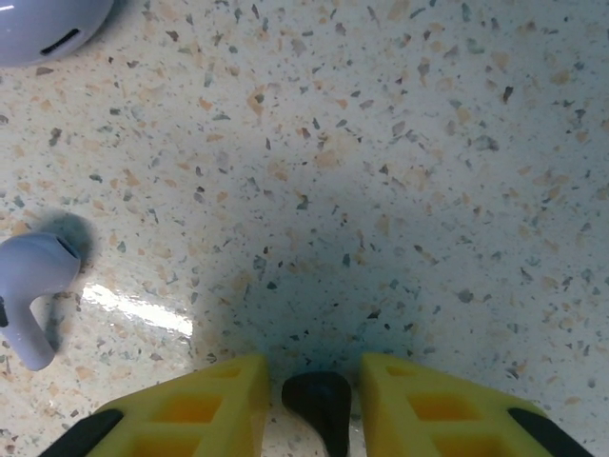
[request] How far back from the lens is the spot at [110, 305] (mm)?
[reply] About 90 mm.
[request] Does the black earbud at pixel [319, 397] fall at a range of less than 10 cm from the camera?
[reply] Yes.
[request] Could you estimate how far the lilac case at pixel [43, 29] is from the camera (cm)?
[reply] About 6.8 cm.
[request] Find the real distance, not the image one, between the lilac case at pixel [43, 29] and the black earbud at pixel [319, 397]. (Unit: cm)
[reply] About 9.3 cm.
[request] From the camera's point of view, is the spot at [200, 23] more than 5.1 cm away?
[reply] Yes.
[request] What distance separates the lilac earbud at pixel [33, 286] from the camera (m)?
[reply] About 0.079 m.
